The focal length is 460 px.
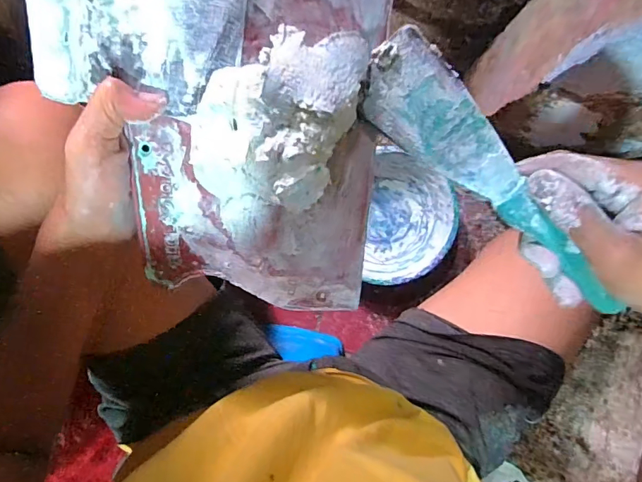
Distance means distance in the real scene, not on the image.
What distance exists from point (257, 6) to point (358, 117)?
7.5 centimetres

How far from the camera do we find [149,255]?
0.938ft

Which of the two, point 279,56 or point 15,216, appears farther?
point 15,216

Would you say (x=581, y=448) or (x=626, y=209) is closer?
(x=626, y=209)

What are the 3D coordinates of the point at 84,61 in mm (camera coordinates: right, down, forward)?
(-124, -92, 237)

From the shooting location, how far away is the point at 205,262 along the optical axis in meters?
0.290

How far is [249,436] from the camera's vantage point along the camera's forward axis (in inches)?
12.30

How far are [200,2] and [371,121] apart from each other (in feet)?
0.346

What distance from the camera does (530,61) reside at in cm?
54.6

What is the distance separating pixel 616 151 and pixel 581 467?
1.305 ft

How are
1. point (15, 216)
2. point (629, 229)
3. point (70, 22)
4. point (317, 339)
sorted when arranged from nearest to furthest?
point (70, 22) → point (629, 229) → point (15, 216) → point (317, 339)

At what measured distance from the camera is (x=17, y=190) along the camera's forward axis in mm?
280

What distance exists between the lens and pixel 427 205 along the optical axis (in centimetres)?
76.5

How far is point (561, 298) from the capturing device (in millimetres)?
282

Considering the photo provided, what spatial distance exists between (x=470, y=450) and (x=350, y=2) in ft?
1.437

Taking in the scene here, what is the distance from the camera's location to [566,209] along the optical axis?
0.259m

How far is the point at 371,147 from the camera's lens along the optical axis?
0.908 ft

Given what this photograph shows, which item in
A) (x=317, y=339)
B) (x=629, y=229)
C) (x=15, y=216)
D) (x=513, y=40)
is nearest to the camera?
(x=629, y=229)

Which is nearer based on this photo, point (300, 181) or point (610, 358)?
point (300, 181)

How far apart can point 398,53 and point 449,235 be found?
49.4 cm

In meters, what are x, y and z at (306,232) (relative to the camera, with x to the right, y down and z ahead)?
(-0.011, -0.004, 0.293)

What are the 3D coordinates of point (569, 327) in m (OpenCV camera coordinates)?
(0.261, 0.097, 0.512)

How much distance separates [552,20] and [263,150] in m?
0.401
